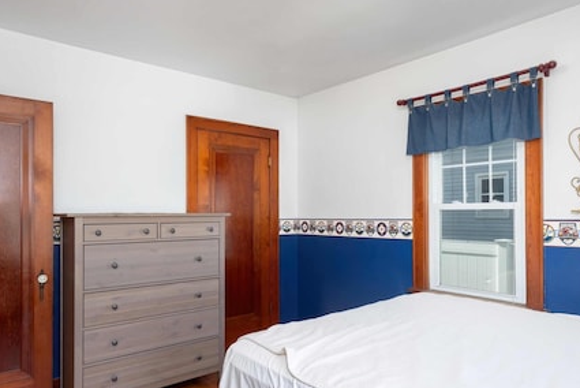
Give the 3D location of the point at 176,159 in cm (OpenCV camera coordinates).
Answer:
(-92, -28, 352)

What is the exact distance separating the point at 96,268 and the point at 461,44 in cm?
282

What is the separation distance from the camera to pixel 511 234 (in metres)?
2.64

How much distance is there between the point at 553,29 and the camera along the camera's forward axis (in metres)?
2.40

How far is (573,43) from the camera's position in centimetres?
232

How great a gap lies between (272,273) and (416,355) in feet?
8.87

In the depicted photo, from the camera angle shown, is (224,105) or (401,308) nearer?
(401,308)

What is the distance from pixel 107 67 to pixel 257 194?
5.18 feet

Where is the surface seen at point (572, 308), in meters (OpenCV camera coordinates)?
(1.65, 0.67, 2.26)

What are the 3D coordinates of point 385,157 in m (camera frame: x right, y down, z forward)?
(0.80, -0.30, 3.39)

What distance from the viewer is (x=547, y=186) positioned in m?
2.42

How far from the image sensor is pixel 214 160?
12.2ft

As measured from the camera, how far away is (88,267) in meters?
2.51

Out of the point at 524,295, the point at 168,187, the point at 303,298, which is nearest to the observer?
the point at 524,295

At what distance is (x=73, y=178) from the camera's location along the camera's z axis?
3.05 metres

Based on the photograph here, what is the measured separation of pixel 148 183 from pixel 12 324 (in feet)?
4.18

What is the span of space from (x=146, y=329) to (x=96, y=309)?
34 centimetres

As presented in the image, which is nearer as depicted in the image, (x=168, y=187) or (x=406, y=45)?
(x=406, y=45)

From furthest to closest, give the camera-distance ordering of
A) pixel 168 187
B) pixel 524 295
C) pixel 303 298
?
pixel 303 298
pixel 168 187
pixel 524 295

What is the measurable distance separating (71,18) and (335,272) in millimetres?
2703

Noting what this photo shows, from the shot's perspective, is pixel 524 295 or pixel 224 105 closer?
pixel 524 295

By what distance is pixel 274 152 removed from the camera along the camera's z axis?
409 centimetres

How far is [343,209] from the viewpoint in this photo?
3724mm
